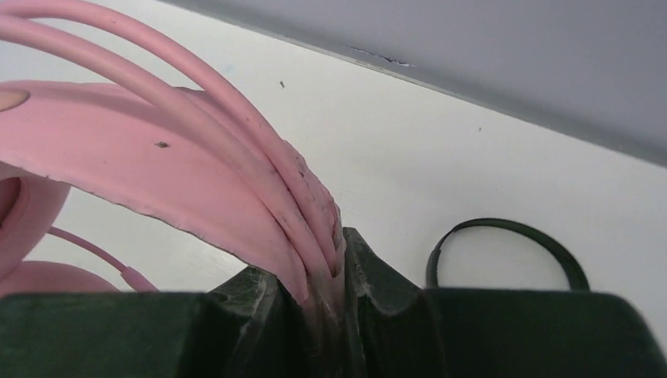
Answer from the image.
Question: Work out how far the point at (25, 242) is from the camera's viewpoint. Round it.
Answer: 6 inches

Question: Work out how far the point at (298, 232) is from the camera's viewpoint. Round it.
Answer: 4 inches

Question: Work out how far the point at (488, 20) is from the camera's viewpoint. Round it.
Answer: 15 inches

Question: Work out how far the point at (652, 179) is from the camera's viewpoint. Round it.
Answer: 17 inches

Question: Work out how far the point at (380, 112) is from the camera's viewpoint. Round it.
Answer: 19 inches

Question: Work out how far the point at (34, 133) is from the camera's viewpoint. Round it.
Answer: 3 inches

